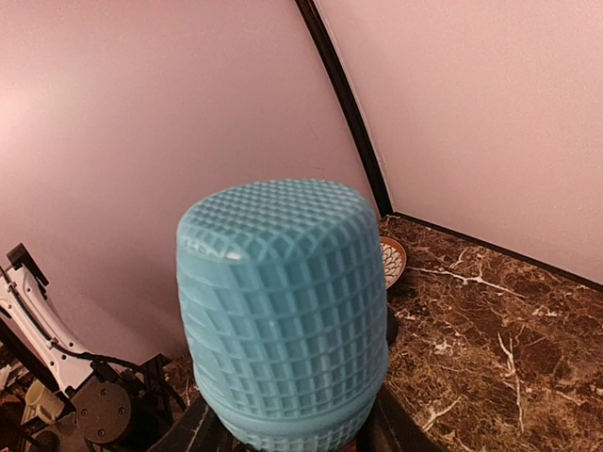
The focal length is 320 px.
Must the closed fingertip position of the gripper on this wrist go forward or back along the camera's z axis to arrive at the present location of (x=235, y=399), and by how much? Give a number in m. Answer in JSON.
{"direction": "back", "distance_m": 0.033}

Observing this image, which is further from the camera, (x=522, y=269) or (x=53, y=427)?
(x=53, y=427)

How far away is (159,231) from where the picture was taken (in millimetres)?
658

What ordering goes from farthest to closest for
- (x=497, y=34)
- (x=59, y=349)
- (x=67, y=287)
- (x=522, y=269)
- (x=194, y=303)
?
(x=67, y=287) > (x=522, y=269) > (x=497, y=34) > (x=59, y=349) > (x=194, y=303)

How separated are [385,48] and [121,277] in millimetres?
743

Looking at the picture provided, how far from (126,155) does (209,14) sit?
354mm

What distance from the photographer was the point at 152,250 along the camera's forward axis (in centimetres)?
65.9

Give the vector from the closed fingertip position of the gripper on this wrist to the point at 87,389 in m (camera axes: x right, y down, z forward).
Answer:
(-0.189, 0.097, 0.136)

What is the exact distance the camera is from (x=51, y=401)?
60.0cm

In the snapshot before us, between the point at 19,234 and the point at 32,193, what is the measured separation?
9.4cm

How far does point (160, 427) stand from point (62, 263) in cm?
50.9

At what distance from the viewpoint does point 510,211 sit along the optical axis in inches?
20.42

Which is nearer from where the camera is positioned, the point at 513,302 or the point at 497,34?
the point at 497,34

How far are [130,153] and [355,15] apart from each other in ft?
1.814

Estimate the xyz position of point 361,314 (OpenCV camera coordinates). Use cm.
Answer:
(1.3, 1.7, 6.1)

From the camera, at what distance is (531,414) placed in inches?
11.28

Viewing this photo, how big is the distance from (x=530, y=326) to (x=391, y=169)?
52.0 centimetres

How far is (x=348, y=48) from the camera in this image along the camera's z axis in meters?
0.664

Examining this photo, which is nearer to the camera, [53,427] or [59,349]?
[59,349]

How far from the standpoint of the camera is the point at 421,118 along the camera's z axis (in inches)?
23.90

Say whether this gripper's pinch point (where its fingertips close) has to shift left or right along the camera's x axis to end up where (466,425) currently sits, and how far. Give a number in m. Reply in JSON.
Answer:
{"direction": "right", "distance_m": 0.227}

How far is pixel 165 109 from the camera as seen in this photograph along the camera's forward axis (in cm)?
60.1

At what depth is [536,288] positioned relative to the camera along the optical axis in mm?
440

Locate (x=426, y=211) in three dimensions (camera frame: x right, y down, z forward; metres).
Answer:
(0.333, -0.039, 0.761)

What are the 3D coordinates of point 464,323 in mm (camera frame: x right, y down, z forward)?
(283, 159, 464)

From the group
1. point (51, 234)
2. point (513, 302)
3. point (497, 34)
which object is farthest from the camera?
point (51, 234)

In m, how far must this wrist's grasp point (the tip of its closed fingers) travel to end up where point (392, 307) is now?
0.523
